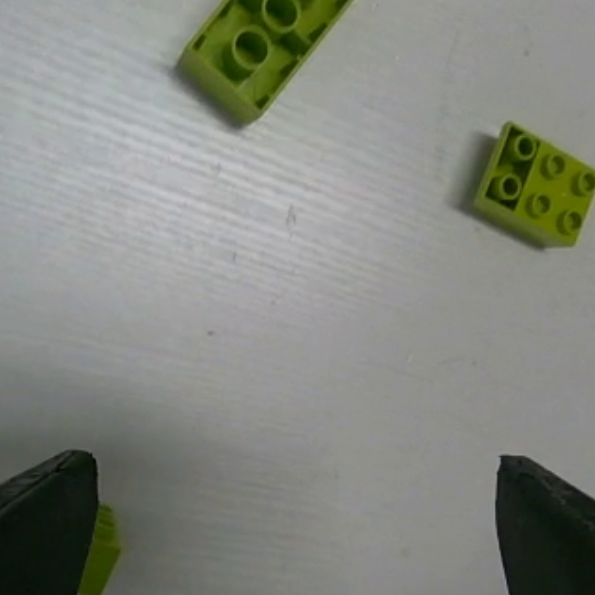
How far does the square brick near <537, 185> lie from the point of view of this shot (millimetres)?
286 mm
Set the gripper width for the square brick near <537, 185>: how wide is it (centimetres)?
4.4 cm
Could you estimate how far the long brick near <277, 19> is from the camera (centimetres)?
24.9 cm
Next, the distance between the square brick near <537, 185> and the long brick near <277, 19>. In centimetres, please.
11.5 cm
